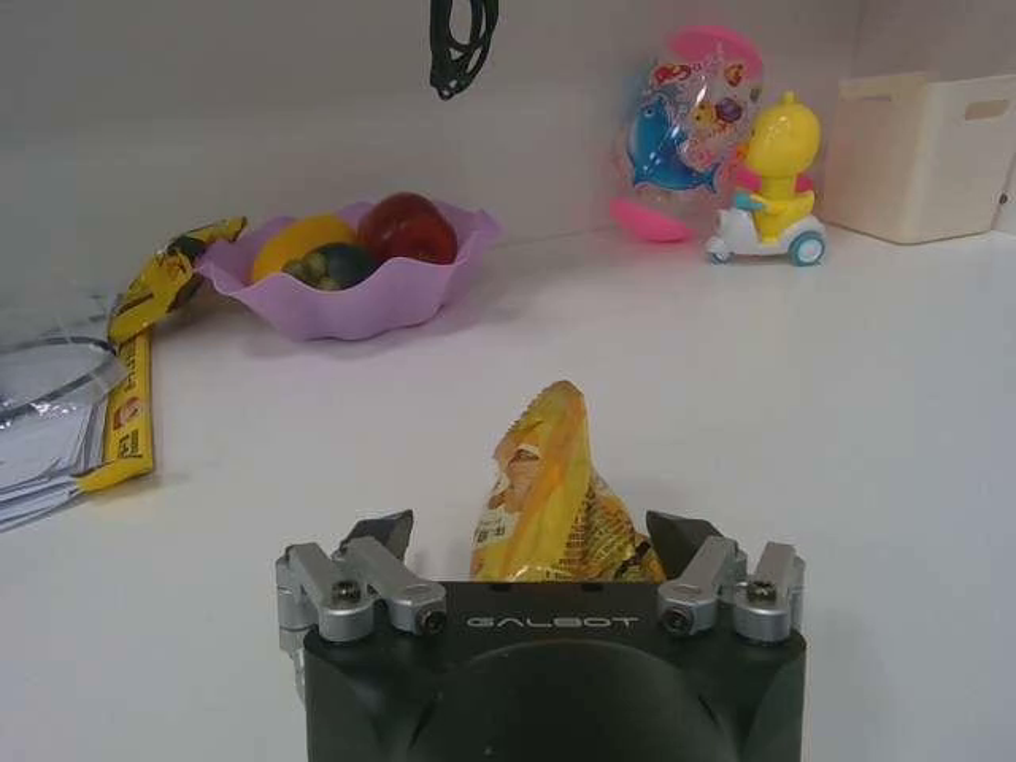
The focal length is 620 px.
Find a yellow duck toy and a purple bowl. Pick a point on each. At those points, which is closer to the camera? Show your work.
Yellow duck toy: pixel (785, 134), depth ≈ 44.7 cm
Purple bowl: pixel (404, 294), depth ≈ 39.9 cm
Depths: 39.9 < 44.7
Closer: purple bowl
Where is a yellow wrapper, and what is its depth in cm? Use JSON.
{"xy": [556, 523], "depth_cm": 18.7}
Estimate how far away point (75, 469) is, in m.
0.292
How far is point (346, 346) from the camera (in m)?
0.418
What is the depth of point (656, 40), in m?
0.560
